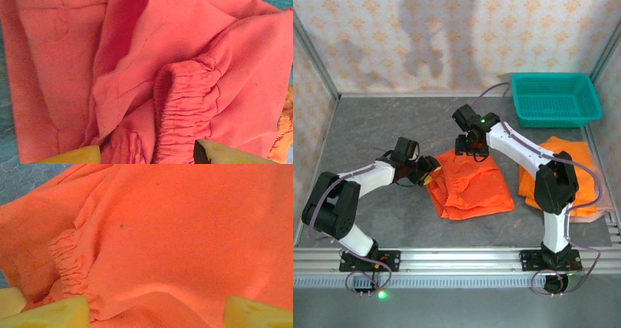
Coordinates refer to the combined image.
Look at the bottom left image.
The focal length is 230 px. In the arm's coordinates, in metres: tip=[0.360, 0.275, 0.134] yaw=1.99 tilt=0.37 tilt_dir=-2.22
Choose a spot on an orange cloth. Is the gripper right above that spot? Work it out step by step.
Orange cloth: pixel (201, 211)
Where the gripper would land: (180, 244)
Error right in the picture: about 0.017 m
Error up in the picture: about 0.033 m
Picture right, in the arm's axes = (cos(yaw), sin(yaw)) = (cos(1.99), sin(1.99)) = (-0.407, 0.913)
Picture up, in the arm's axes = (-sin(yaw), cos(yaw)) = (-0.913, -0.407)
Move = error right * picture right + error up * picture up = 0.017 * (-0.407, 0.913) + 0.033 * (-0.913, -0.407) = (-0.037, 0.002) m
Target = tip + move = (0.360, 0.275) + (-0.037, 0.002) = (0.323, 0.277) m
Length of the move = sqrt((-0.037)^2 + 0.002^2) = 0.037 m
Lined up (within 0.02 m)? 0.037 >= 0.02, so no
